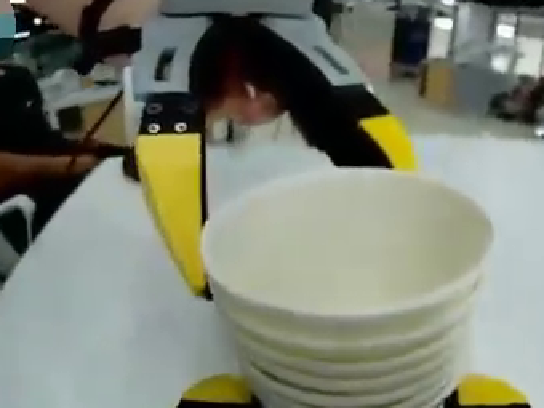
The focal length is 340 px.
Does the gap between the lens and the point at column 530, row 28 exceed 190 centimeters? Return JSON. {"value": true}
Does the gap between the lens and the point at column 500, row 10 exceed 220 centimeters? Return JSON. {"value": true}
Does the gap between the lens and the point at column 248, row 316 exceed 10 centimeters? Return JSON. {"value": false}
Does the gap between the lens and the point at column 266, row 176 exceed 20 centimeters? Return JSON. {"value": true}
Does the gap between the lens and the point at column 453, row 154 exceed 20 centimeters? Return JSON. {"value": true}
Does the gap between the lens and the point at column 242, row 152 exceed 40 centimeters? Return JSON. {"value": true}
